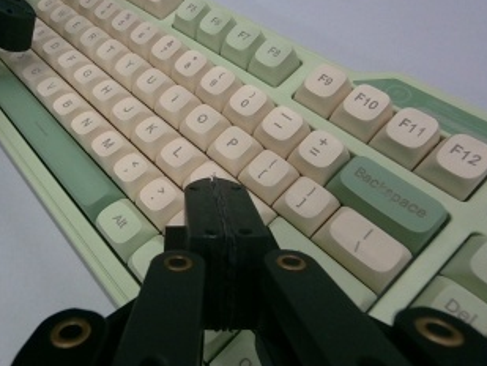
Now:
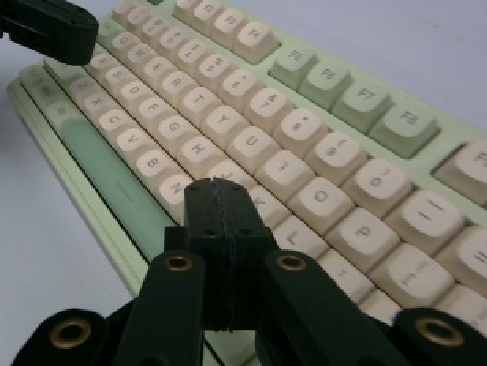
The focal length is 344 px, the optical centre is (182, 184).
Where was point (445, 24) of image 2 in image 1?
out of view
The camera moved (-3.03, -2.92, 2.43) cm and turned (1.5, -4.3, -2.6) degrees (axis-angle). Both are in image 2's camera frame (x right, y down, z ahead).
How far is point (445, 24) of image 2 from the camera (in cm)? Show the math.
Match in image 1: out of view, so can't triangulate
Estimated depth ≈ 20.5 cm
